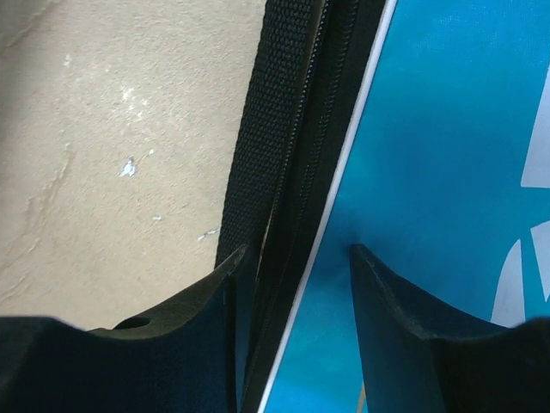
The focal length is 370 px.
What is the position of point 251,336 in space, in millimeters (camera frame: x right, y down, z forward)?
(-10, 57, 164)

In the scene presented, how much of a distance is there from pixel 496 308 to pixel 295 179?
0.098m

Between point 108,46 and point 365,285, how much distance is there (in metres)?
0.121

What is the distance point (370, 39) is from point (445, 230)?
0.073 m

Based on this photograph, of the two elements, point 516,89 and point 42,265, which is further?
point 42,265

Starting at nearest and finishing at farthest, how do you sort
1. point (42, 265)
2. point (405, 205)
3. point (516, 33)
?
point (516, 33) → point (405, 205) → point (42, 265)

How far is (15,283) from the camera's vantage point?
18.6 centimetres

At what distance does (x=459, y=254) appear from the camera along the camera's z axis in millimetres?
138

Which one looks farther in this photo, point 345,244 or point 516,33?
point 345,244

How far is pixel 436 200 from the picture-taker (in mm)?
131

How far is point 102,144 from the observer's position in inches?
6.02

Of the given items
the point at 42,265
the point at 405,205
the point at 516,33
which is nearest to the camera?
the point at 516,33

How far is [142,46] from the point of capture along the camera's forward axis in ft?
0.448

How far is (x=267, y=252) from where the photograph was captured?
0.496ft

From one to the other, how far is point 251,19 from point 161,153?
0.198ft

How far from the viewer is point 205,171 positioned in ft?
0.495

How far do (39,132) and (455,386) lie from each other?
167 mm

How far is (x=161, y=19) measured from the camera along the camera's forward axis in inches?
5.20

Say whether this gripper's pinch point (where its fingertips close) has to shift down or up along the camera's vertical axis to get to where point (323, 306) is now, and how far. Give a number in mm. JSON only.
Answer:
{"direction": "down", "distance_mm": 24}

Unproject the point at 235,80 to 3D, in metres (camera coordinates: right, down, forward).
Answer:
(-0.014, -0.045, 0.136)

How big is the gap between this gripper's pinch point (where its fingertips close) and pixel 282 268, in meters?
0.011

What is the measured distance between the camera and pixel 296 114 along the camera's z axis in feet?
0.425

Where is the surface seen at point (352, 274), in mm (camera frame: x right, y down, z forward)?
(28, 24, 130)

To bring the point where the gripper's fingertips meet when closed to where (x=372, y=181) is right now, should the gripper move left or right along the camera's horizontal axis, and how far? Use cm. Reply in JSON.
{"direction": "right", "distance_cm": 2.4}

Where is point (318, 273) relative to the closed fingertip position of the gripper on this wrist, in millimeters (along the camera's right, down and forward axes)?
(6, 9, 0)

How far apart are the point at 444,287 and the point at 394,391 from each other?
8.5cm

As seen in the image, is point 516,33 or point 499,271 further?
point 499,271
